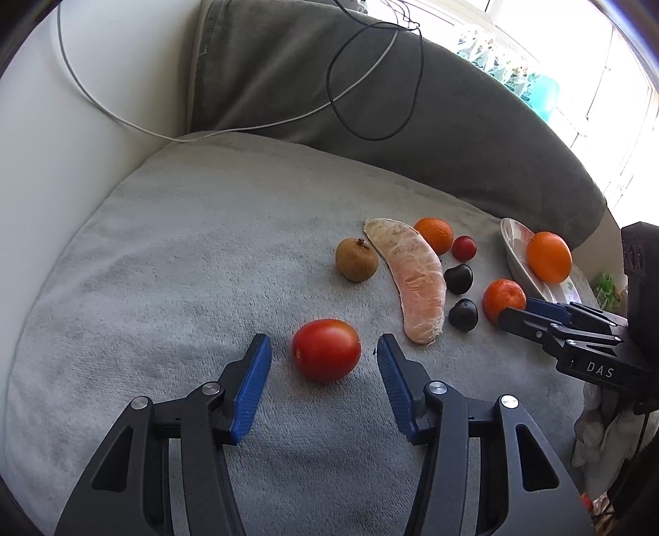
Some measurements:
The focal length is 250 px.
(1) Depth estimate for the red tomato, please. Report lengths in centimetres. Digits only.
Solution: 10.9
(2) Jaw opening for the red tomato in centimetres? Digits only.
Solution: 3.2
